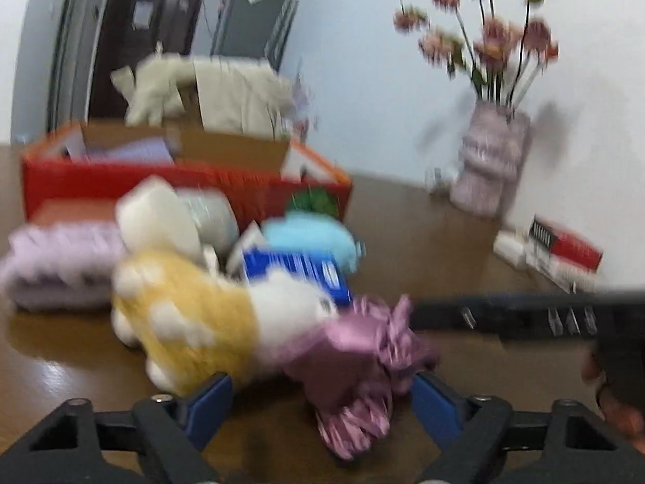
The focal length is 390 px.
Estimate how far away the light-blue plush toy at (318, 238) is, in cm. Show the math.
Physical size ≈ 9.2 cm
Opposite edges: (264, 221), (362, 252)
Apparent size = √((362 − 264)² + (252 − 221)²) = 103 px
Distance = focal length × physical size ÷ apparent size = 390 × 9.2 ÷ 103 = 34.8 cm
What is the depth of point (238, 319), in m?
0.18
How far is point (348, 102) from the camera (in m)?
1.56
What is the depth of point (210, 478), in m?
0.06
